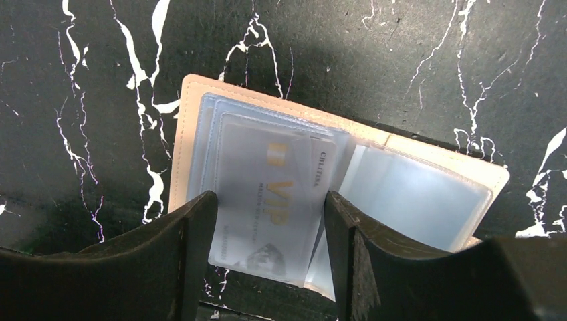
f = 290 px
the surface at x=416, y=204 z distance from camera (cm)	14.1
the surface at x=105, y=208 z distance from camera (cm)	17.9
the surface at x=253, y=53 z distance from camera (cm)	13.6
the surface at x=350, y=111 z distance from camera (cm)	13.9
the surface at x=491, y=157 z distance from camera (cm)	13.8
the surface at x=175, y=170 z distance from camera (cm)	16.3
